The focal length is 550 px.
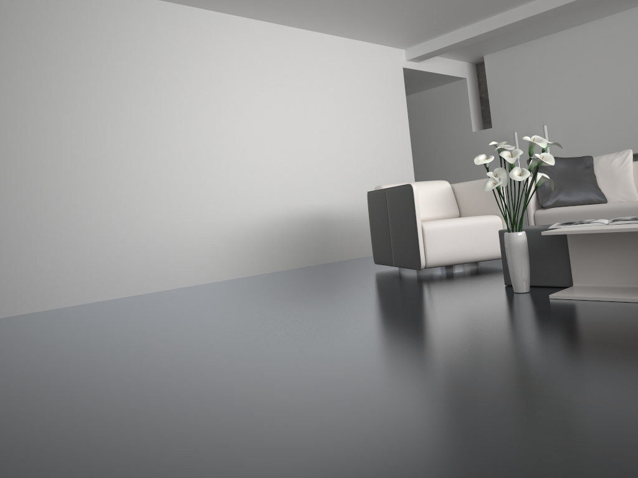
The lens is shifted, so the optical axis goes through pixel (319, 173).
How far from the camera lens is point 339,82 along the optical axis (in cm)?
615

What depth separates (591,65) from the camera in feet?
21.5

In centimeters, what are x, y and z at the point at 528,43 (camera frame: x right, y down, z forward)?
(272, -169, 713)

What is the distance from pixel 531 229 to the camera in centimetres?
298

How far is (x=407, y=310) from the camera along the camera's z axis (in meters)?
2.61

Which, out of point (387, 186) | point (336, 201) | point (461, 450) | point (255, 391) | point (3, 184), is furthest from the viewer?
point (336, 201)

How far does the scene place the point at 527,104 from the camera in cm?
716

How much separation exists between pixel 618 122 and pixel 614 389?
5799 mm

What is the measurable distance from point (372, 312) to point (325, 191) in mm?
3186

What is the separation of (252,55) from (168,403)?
14.0 feet

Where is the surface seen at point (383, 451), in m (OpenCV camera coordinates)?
(0.13, 0.56, 1.11)

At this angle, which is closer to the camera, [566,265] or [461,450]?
[461,450]

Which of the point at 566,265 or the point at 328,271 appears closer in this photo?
the point at 566,265

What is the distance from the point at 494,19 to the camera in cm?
603

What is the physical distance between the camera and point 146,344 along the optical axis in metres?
2.39

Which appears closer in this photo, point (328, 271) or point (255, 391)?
point (255, 391)

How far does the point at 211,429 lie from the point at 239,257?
3733mm

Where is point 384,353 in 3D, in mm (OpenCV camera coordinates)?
(224, 615, 1866)

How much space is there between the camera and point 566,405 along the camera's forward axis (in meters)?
1.26

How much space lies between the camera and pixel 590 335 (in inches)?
72.9

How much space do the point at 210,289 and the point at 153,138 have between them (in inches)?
53.6

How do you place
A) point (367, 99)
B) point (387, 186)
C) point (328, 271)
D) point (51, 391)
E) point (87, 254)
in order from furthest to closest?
point (367, 99) → point (328, 271) → point (387, 186) → point (87, 254) → point (51, 391)

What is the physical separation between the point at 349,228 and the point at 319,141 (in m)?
1.00
